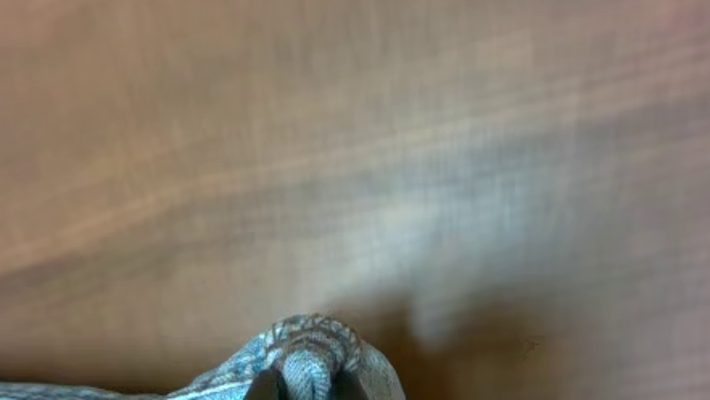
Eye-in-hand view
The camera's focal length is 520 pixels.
<question>The point at x=598, y=395 further away than the point at x=208, y=163?</question>
<answer>nope</answer>
<question>i need the depth for the point at x=515, y=278
(in cm) Leave out the unit.</question>
<answer>14.4</answer>
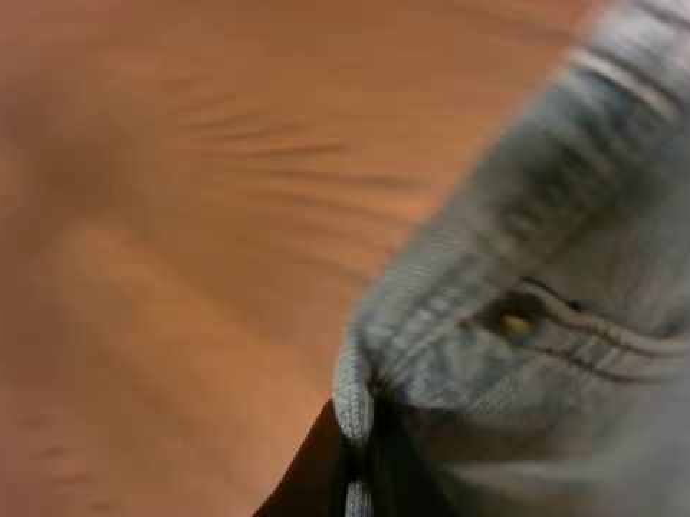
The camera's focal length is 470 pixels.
<question>The point at x=199, y=214 further away than the point at x=375, y=25?</question>
<answer>yep</answer>
<question>i need the depth for the point at x=309, y=374
(in cm) Leave out the unit.</question>
<answer>25.4</answer>
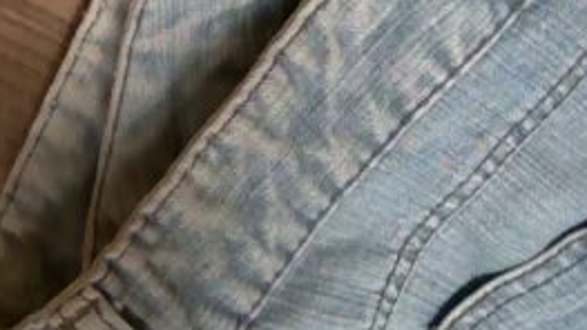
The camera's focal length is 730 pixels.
<question>i need the depth for the point at x=331, y=76
(in cm) Leave out the unit.</question>
<answer>19.3</answer>
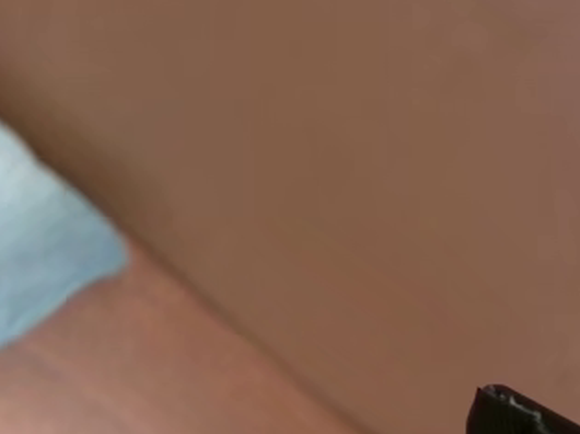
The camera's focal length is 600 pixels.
<question>i need the depth for the point at x=188, y=83
(in cm) Leave out the unit.</question>
<answer>45.7</answer>
